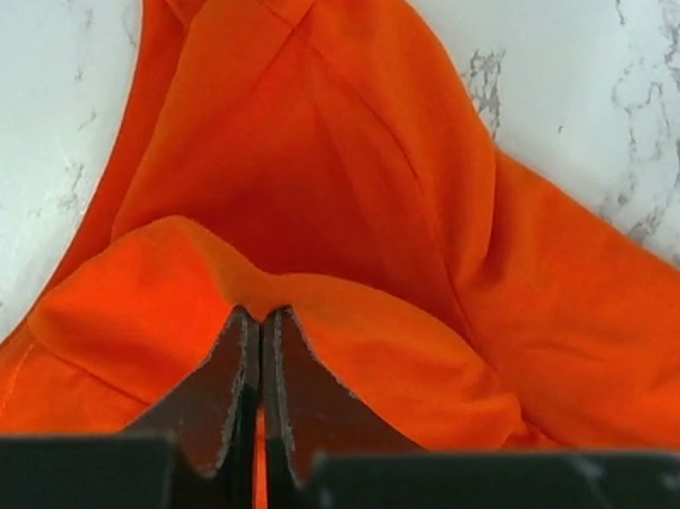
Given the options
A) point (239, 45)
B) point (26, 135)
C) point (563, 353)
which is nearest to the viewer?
point (239, 45)

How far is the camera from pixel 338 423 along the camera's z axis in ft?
0.28

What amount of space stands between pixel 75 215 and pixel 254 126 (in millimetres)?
79

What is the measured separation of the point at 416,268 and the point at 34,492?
0.22m

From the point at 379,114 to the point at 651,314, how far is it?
13.0cm

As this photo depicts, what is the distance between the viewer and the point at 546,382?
261mm

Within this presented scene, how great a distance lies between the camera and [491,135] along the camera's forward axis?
0.847 feet

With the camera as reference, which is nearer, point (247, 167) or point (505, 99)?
point (247, 167)

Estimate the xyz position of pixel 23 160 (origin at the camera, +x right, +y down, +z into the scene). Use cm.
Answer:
(-12.0, -3.5, 24.0)

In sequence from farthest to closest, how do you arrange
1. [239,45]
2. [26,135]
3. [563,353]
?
[563,353]
[26,135]
[239,45]

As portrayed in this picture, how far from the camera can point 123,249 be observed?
225mm

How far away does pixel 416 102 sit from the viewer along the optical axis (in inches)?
9.15

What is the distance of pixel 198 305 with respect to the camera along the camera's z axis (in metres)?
0.23

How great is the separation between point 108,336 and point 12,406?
0.04m

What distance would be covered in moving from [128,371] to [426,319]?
4.22 inches

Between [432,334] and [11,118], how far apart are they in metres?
0.17

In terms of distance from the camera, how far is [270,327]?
0.415 ft

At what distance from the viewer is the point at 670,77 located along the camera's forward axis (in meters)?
0.26

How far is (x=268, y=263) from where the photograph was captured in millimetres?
245

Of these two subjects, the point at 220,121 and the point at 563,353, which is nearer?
the point at 220,121

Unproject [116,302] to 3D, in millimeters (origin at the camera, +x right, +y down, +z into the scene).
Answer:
(-79, 17, 230)

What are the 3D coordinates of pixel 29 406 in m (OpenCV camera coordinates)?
(-0.113, 0.056, 0.234)

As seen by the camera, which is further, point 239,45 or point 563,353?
point 563,353
